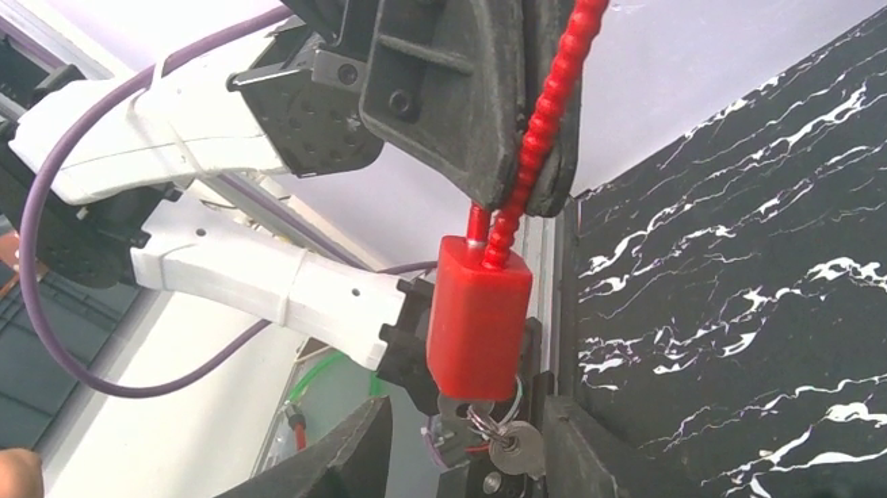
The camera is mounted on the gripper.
**Question:** What's the distance between the gripper's fingertips and the red block, in millimeters? Number only.
**Answer:** 37

